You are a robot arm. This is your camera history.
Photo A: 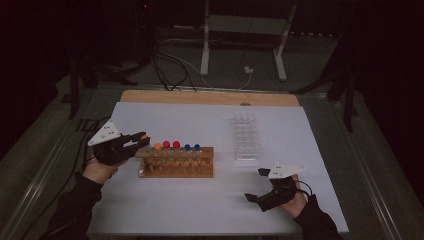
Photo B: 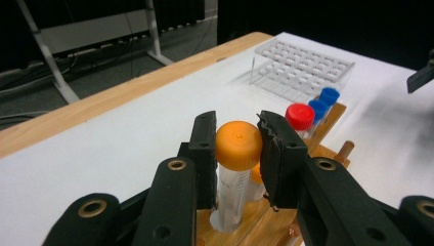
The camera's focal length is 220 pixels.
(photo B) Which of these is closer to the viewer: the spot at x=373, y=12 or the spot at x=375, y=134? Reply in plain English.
The spot at x=375, y=134.
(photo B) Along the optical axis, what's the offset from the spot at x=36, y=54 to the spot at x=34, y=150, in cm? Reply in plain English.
I'd say -140.9 cm.
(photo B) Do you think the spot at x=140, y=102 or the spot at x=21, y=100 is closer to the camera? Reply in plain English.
The spot at x=140, y=102 is the nearer one.
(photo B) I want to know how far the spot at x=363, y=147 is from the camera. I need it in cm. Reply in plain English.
Around 32.5 cm.
